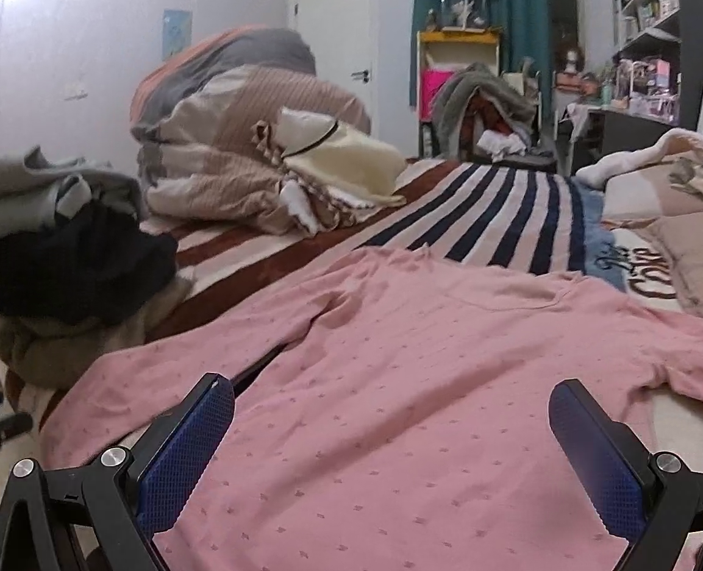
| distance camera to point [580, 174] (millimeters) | 1027 |
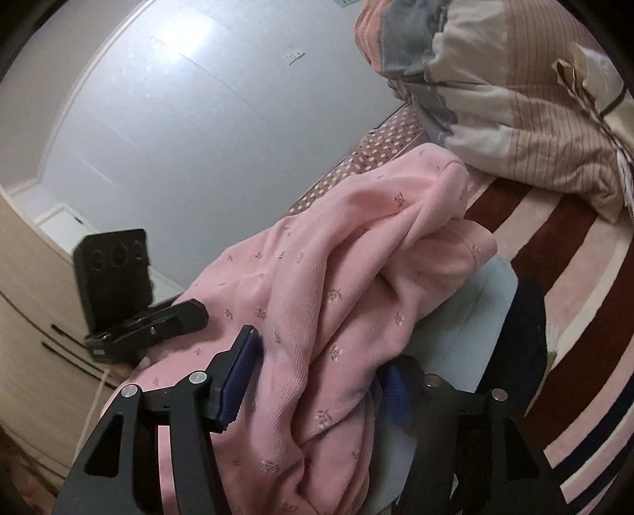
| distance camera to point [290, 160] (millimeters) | 1726 |
